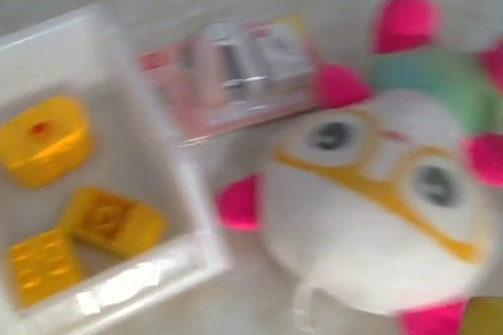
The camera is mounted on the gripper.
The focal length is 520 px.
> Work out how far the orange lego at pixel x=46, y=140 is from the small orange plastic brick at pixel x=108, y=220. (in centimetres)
around 6.8 centimetres
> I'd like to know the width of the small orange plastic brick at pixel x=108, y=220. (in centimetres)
around 3.3 centimetres
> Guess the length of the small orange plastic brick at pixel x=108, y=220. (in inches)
around 2.3 inches
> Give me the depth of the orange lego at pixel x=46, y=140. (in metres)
around 0.331 metres
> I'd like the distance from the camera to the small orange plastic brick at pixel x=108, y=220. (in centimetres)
around 31.1 centimetres
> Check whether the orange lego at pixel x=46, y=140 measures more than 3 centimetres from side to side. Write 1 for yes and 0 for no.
1
